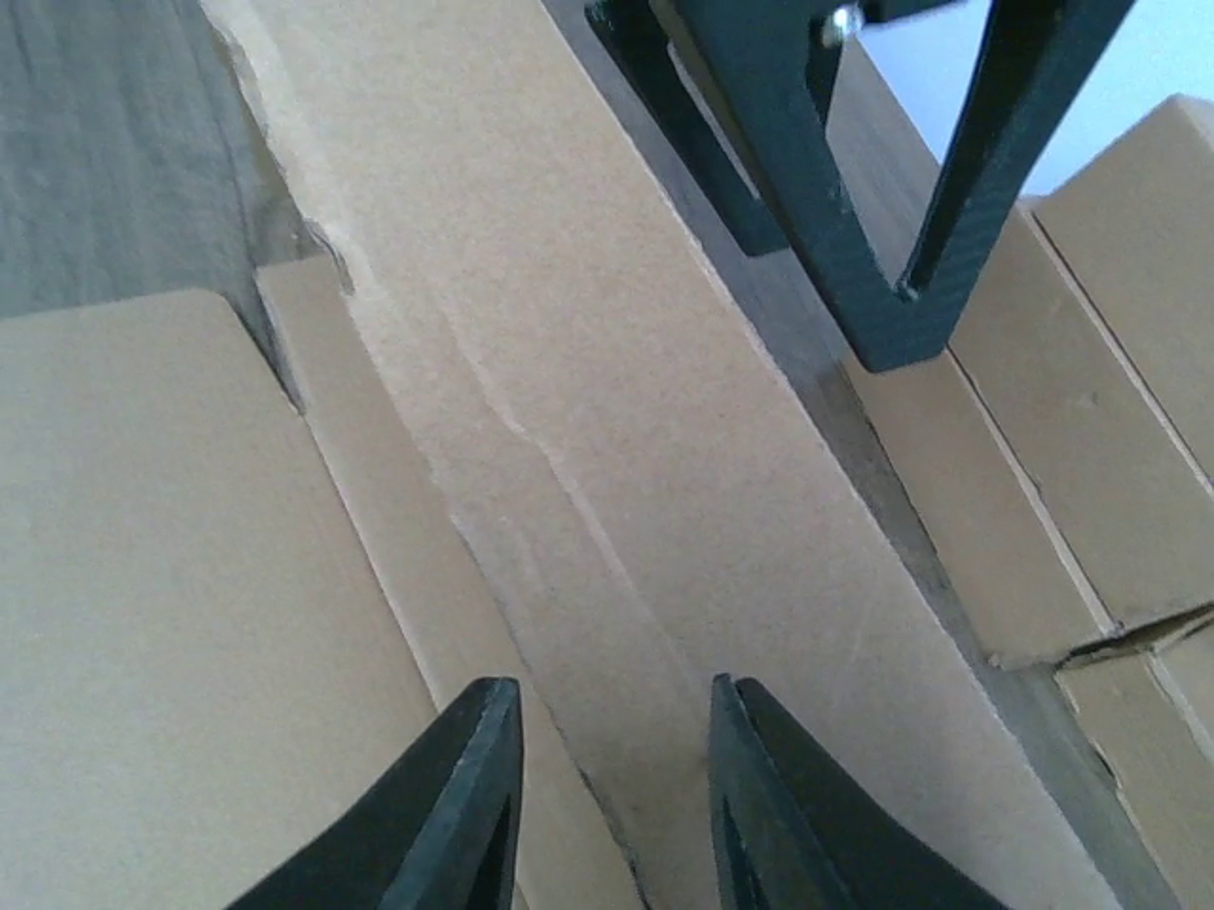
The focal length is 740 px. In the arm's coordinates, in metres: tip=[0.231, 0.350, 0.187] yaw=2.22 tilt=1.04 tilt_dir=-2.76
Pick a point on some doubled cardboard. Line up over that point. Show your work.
Doubled cardboard: at (1127, 222)
Where the gripper would land: (389, 826)
Error right in the picture ≈ 0.225 m
Error up in the picture ≈ 0.209 m
Picture right, in the arm's axes = (cos(yaw), sin(yaw)) = (cos(2.22), sin(2.22)) = (-0.605, 0.797)
Picture up, in the arm's axes = (-sin(yaw), cos(yaw)) = (-0.797, -0.605)
Move = error right * picture right + error up * picture up = 0.225 * (-0.605, 0.797) + 0.209 * (-0.797, -0.605) = (-0.303, 0.053) m
Goal = tip + move = (0.231, 0.350) + (-0.303, 0.053) = (-0.072, 0.403) m
Length of the move = sqrt((-0.303)^2 + 0.053^2) = 0.308 m
Already lined up (within 0.02 m)? 0.308 >= 0.02, so no
